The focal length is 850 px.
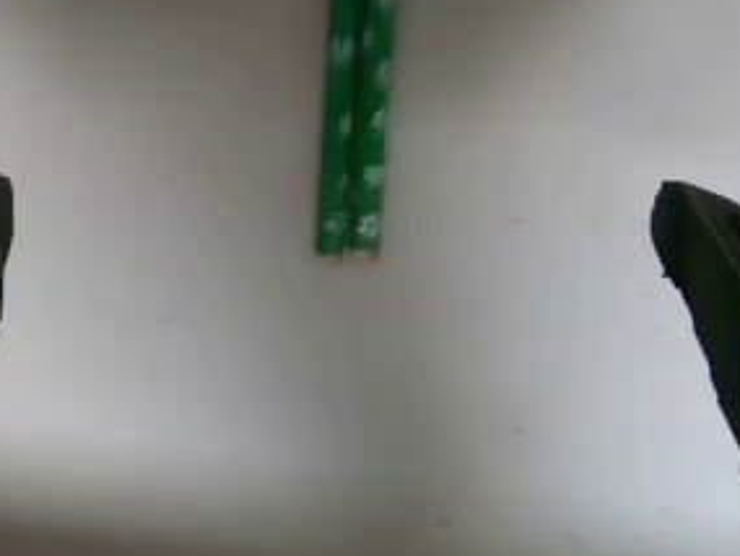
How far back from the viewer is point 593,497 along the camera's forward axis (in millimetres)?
227

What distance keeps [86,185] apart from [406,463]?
0.106 m

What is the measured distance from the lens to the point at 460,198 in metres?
0.206

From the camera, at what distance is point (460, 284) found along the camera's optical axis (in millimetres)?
212

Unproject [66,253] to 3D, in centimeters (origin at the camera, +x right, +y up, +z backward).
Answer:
(-7.4, 0.6, -19.9)

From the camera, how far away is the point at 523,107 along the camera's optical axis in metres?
0.201

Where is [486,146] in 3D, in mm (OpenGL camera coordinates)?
(26, 31, -203)

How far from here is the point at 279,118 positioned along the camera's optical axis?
196 mm

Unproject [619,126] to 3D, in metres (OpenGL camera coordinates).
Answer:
(0.057, 0.036, -0.205)

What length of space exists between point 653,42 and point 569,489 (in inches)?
4.41

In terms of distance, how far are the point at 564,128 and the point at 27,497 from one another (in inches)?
6.51

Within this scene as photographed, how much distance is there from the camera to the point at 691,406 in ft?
0.730

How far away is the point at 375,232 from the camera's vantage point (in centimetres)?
20.1

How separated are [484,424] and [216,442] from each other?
68 mm

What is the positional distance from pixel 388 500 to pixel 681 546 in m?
0.077

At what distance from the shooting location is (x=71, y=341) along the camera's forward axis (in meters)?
0.206

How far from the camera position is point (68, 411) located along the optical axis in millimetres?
212
